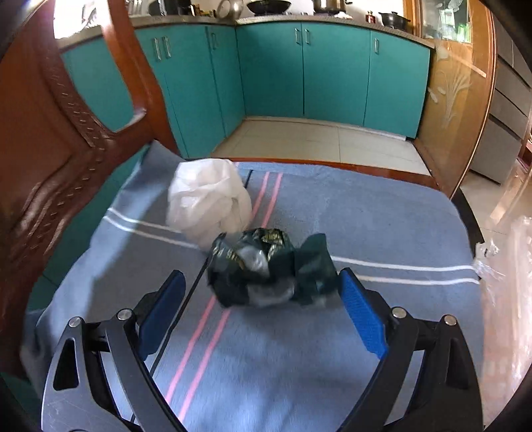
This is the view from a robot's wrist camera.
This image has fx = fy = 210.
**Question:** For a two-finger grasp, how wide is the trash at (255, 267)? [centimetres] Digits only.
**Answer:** 4.7

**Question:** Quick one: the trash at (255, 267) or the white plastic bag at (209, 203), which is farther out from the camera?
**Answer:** white plastic bag

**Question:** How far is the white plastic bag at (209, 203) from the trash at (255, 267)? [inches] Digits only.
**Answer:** 2.2

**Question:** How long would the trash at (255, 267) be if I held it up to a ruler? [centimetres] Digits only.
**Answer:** 6.9

